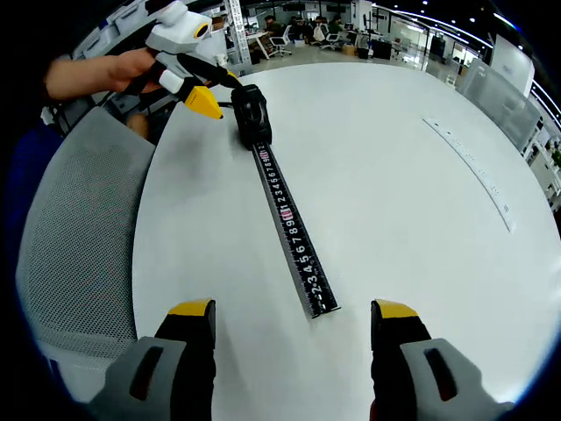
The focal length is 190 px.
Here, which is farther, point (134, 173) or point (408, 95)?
point (408, 95)

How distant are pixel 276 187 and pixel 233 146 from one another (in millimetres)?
125

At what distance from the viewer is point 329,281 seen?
0.16 m

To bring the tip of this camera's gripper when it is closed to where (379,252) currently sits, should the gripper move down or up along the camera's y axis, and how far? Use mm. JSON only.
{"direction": "up", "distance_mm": 25}

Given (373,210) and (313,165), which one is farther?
(313,165)

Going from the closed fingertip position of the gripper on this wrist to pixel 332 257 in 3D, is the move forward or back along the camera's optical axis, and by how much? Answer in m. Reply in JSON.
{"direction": "forward", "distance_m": 0.044}

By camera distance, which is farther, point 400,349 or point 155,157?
point 155,157

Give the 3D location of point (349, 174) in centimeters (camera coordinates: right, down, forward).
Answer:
(7.6, -4.9, 21.7)

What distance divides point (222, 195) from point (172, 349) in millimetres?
193

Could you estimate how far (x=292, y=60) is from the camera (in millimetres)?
2870

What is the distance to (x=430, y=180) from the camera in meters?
0.20

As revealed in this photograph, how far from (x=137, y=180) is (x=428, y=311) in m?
0.48

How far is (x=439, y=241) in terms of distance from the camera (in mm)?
160

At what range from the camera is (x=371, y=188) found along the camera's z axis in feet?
0.67

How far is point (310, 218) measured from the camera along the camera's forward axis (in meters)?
0.19

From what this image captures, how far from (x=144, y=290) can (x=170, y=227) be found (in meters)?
0.09

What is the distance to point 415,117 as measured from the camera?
28.2cm

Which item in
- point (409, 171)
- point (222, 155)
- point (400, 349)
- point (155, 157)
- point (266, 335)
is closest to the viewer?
point (400, 349)

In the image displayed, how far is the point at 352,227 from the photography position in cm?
18.3

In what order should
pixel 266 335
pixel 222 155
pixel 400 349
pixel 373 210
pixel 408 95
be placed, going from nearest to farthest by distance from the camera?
pixel 400 349
pixel 266 335
pixel 373 210
pixel 222 155
pixel 408 95

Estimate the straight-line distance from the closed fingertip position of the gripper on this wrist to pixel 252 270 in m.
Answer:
0.06

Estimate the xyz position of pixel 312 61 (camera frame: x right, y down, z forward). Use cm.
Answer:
(48.8, -300.8, 272.0)

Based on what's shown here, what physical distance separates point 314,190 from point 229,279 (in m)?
0.13

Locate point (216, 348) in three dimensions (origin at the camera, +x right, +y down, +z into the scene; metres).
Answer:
(-0.067, 0.127, 0.134)

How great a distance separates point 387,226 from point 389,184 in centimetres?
6.0

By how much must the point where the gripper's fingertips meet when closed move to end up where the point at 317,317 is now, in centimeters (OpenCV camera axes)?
(2.2, 2.7, 1.8)

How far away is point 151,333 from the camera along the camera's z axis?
13.7 centimetres
